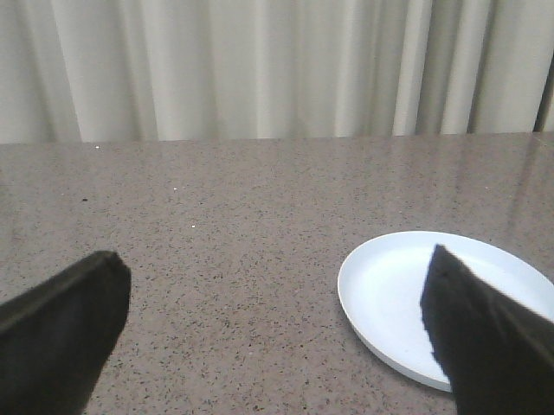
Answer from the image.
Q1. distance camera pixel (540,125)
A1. 29.6 inches

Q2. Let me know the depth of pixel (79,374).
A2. 3.2 inches

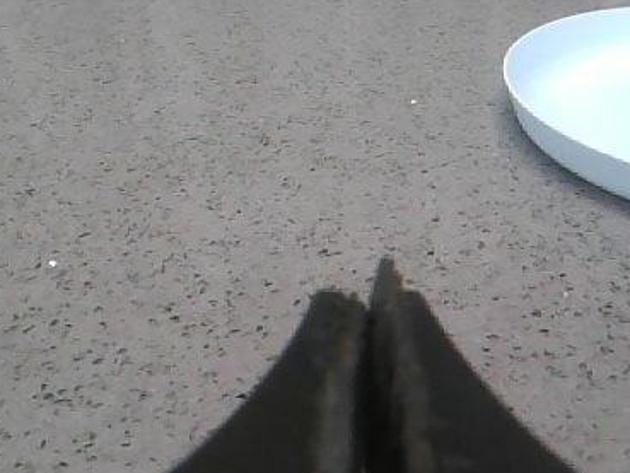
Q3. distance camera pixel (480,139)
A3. 12.7 inches

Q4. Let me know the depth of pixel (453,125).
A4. 13.1 inches

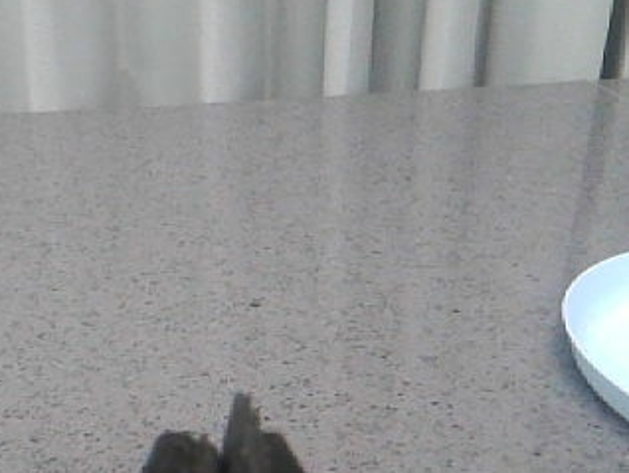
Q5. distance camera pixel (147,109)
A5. 30.4 inches

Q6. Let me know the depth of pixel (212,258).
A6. 20.7 inches

